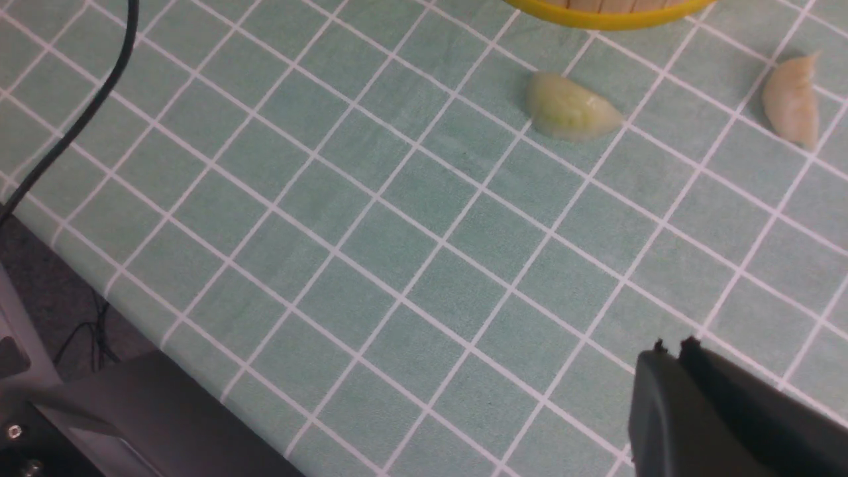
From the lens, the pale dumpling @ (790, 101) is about 329mm away.
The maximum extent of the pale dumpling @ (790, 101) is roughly 46mm.
